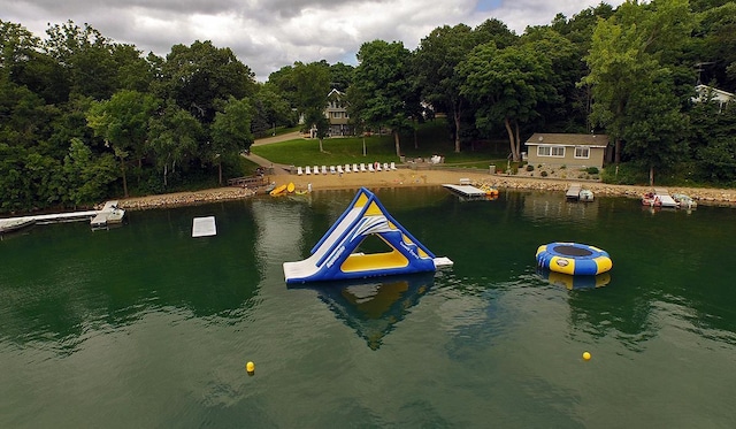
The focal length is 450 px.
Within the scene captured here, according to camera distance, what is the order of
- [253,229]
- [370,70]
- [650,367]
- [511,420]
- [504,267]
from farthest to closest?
1. [370,70]
2. [253,229]
3. [504,267]
4. [650,367]
5. [511,420]

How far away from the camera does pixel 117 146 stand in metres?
49.9

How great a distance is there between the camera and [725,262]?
29.9 m

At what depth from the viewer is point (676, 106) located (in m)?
50.9

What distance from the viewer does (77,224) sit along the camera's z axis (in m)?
44.3

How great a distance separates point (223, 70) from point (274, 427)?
5101cm

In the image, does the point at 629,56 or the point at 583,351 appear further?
the point at 629,56

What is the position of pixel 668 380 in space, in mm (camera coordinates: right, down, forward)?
(11869, 6536, 17750)

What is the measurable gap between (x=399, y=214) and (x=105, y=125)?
108 feet

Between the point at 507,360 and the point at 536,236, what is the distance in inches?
764

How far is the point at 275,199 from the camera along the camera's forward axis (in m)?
53.2

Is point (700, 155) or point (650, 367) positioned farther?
point (700, 155)

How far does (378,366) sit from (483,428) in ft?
16.8

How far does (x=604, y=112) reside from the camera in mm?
55031

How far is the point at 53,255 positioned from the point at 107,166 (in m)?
19.0

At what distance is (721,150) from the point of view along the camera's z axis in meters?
50.8

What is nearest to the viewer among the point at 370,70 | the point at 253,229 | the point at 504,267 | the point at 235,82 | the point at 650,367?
the point at 650,367

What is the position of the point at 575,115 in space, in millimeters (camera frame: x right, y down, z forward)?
(32943, -15696, 71375)

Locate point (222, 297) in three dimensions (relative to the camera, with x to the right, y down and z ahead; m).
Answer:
(-8.49, 4.83, 26.23)

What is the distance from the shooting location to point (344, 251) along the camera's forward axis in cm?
2739

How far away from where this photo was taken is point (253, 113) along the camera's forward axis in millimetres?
63000

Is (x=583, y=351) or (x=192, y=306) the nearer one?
(x=583, y=351)

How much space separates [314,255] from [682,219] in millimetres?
34076
